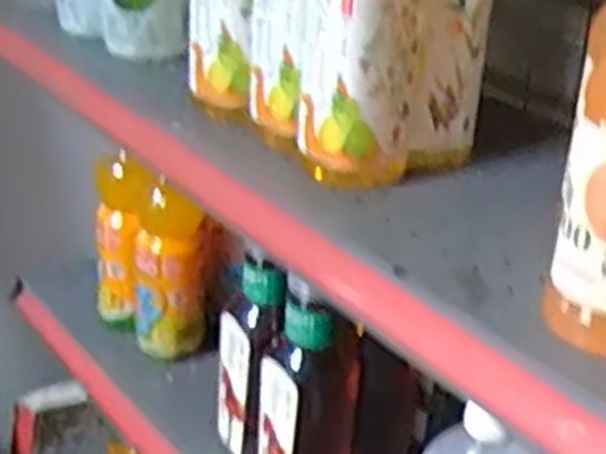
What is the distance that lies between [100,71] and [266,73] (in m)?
0.265

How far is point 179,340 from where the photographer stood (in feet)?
2.895

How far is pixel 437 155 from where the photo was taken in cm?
61.1

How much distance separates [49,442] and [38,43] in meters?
0.580

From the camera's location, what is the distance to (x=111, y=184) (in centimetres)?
86.7

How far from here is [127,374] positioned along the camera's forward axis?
91.6 centimetres

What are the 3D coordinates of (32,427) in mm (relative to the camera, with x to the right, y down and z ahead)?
(-349, 261, 1275)

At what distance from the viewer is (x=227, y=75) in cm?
64.5

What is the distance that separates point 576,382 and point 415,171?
22.5 centimetres

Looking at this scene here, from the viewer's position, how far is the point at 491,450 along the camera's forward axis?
0.536 meters

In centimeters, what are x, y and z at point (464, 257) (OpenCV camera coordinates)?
(8.8, 1.6, 50.2)

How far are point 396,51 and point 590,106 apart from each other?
161mm

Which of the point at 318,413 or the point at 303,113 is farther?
the point at 318,413

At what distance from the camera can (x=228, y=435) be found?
0.768 m

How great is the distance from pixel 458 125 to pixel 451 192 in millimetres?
49

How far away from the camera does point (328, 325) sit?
66.6 centimetres

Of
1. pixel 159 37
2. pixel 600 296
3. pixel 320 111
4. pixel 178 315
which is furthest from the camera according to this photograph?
pixel 178 315

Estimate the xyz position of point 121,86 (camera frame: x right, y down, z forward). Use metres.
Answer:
(-0.156, -0.122, 0.829)

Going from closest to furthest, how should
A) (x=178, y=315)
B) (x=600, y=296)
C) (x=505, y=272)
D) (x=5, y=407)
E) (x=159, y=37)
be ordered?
(x=600, y=296) → (x=505, y=272) → (x=159, y=37) → (x=178, y=315) → (x=5, y=407)

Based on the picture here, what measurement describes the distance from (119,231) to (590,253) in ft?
1.804

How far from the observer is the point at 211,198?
86.4 cm

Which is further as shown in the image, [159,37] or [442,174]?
[159,37]

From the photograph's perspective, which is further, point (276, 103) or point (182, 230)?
point (182, 230)
